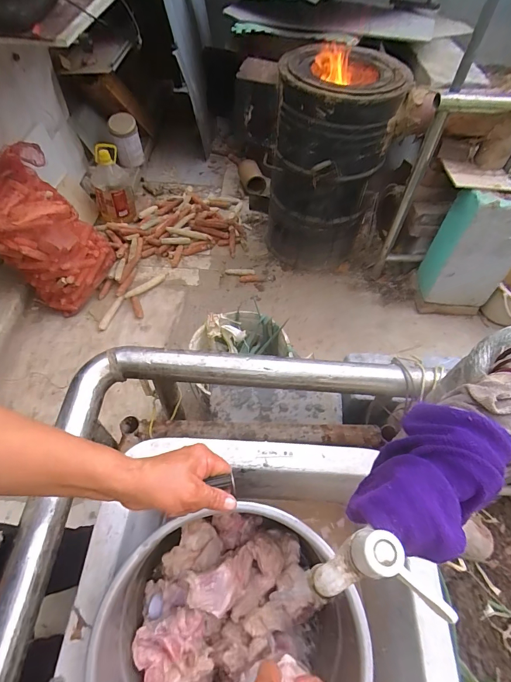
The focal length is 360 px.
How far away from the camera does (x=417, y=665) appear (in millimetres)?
392

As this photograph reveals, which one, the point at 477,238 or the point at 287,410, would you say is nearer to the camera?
the point at 287,410

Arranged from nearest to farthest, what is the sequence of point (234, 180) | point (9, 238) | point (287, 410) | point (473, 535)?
1. point (287, 410)
2. point (473, 535)
3. point (9, 238)
4. point (234, 180)

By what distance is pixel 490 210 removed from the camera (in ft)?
3.778

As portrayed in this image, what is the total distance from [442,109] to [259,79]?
0.646 metres

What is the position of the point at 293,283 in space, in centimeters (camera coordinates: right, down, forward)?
(17.6, -26.6, 167.4)

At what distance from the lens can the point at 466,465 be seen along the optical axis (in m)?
0.258

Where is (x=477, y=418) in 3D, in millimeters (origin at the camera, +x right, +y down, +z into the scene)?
(166, 58, 268)

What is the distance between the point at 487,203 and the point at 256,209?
44.43 inches

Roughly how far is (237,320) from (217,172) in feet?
4.462

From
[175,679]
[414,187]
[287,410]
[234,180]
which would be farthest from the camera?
[234,180]

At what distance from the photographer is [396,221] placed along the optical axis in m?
1.496

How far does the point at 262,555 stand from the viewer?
47.3 cm

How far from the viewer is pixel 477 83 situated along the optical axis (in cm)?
110.8

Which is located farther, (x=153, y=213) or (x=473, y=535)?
(x=153, y=213)

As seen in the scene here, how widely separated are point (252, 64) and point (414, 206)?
802 mm

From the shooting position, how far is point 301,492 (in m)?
0.553

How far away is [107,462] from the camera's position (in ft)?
1.075

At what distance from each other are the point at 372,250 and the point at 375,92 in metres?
0.773

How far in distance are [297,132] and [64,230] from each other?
3.026ft

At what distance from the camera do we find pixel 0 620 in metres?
0.363

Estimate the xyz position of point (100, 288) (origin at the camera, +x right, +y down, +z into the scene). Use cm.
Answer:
(-66.5, -22.5, 154.1)

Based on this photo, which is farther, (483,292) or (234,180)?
(234,180)
